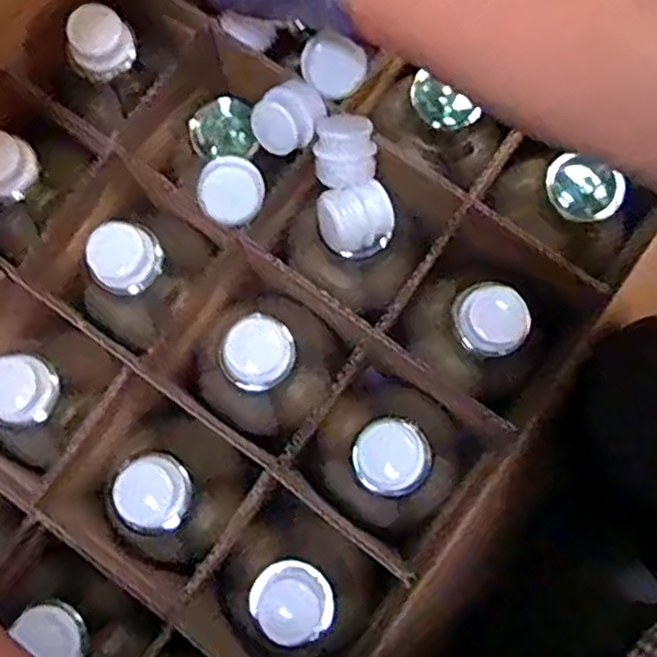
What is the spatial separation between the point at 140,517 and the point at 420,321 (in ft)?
0.796

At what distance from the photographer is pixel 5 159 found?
0.483 m

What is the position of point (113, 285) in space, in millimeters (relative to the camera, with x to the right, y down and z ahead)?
(-147, -30, 476)

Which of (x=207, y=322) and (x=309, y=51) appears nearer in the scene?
(x=309, y=51)

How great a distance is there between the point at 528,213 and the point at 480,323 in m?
0.108

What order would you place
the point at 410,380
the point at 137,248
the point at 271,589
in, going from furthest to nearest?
the point at 410,380 → the point at 137,248 → the point at 271,589

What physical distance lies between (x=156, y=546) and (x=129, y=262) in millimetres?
201

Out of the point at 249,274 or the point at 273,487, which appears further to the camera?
the point at 249,274

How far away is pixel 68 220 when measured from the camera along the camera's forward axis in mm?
544

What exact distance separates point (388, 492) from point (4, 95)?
15.55 inches

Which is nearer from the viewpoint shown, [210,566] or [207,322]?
[210,566]

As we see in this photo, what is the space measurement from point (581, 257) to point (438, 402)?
0.150 meters

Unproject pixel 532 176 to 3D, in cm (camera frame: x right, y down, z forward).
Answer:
(14.8, -11.1, 50.5)

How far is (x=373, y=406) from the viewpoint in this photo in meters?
0.522

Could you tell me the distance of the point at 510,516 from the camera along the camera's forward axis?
498mm

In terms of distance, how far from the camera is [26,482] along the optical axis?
1.611 feet

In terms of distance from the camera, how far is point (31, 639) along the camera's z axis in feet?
1.346

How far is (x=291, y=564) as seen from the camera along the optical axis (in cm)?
44.4

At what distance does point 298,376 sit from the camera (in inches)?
20.10

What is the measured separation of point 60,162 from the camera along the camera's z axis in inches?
21.22

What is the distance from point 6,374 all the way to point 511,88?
0.354 m

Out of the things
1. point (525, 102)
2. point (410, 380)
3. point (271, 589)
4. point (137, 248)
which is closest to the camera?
point (525, 102)

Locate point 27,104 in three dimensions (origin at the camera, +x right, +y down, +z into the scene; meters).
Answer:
(-0.224, -0.167, 0.517)
